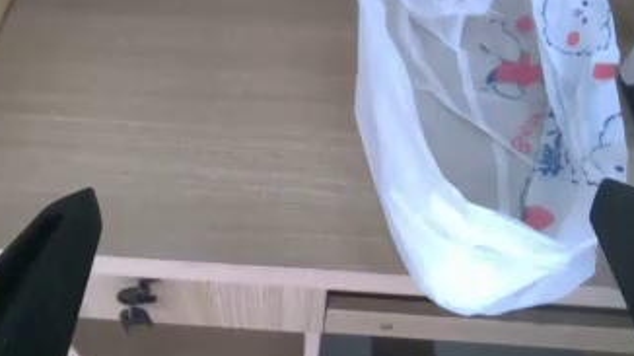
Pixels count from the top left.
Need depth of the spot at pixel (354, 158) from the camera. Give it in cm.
54 centimeters
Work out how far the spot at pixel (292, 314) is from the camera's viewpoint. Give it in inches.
22 inches
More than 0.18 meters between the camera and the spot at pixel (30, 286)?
Nope
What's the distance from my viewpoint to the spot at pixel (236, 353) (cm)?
104 centimeters
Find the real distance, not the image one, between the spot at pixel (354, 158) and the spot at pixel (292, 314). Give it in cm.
15 centimeters
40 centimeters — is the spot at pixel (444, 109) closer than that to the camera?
Nope
